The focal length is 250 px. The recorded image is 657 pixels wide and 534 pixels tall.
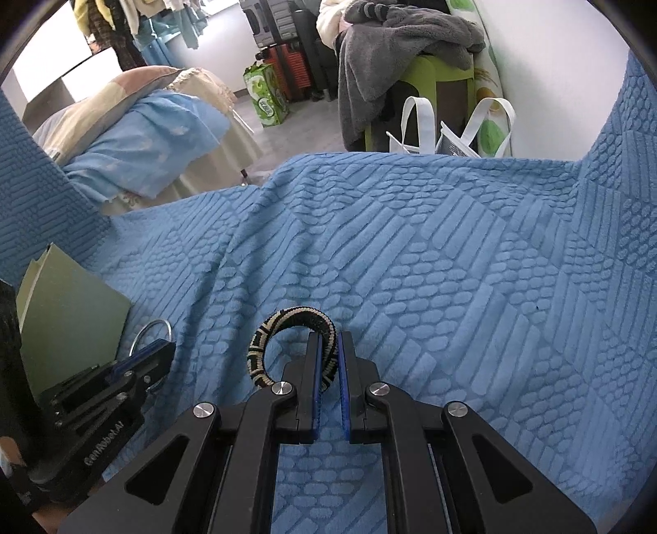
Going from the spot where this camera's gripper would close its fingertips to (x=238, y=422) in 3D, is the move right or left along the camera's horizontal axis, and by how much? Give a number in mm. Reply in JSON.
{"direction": "left", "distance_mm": 28}

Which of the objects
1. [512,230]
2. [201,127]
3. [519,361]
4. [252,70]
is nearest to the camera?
[519,361]

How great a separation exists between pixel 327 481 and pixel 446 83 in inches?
26.45

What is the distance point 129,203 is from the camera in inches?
15.64

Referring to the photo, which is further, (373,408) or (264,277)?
(264,277)

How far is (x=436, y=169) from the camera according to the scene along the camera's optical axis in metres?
0.200

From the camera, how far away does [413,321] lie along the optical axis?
14.1cm

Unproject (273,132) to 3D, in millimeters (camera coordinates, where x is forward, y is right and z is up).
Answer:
(1176, -280, 756)

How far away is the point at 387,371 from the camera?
0.130 meters

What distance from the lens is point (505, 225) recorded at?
16.0cm

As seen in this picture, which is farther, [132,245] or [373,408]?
[132,245]

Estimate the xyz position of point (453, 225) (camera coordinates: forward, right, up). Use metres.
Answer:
(0.169, 0.095, 0.036)

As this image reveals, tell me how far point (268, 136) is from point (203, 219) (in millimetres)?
1152

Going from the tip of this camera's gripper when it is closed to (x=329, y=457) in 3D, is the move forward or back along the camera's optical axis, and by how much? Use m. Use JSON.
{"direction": "back", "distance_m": 0.019}

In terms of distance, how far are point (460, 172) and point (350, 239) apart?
0.125m

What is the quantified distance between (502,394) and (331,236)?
15.6cm

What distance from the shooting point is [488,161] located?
190 millimetres

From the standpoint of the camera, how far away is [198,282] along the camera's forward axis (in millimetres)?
181

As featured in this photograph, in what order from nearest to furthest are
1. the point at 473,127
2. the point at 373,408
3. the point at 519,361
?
the point at 373,408
the point at 519,361
the point at 473,127

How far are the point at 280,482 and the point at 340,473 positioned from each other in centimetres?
3.5

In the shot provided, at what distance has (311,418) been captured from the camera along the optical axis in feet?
0.226

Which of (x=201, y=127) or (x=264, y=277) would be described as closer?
(x=264, y=277)

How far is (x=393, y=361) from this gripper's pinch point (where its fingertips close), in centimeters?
4.0

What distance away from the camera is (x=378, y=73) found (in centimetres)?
40.0

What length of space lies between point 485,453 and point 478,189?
0.653 feet

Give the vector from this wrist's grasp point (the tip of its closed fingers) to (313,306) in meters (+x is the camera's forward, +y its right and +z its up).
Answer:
(0.028, -0.009, 0.016)

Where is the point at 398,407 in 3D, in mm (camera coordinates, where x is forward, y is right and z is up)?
(69, 23, -42)
